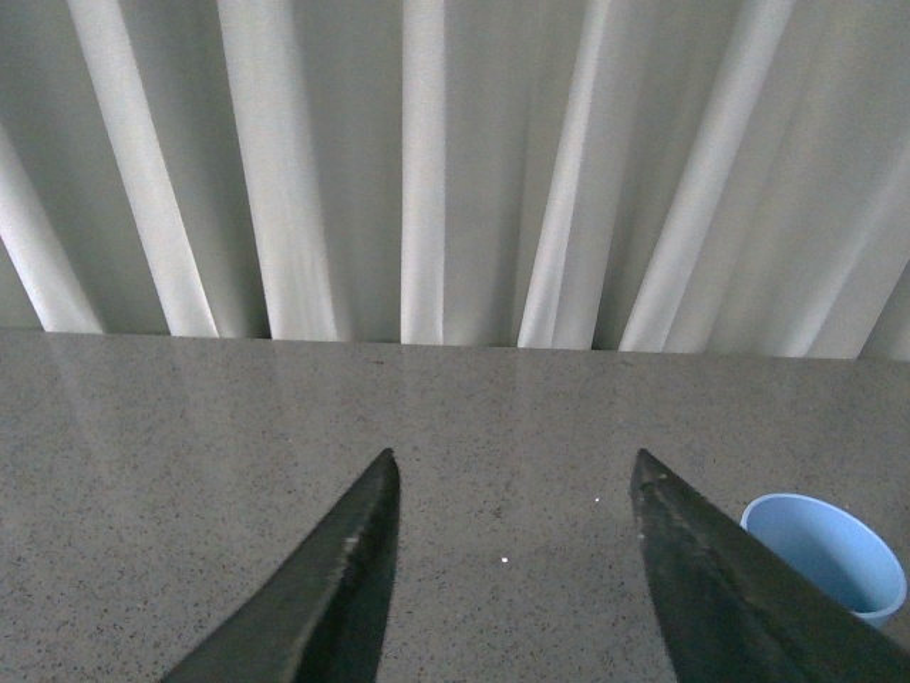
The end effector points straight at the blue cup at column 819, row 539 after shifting 211 mm right and 198 mm down.
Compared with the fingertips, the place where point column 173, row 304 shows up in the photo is higher.
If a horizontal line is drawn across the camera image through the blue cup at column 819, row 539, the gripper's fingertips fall above it.
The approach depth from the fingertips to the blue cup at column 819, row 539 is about 157 mm.
